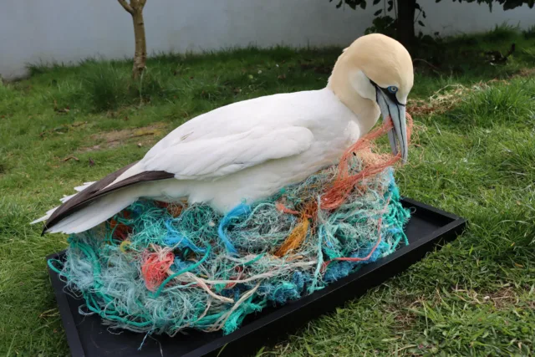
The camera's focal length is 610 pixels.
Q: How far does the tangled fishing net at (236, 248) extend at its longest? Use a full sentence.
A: The longest measurement of the tangled fishing net at (236, 248) is around 0.620 m.
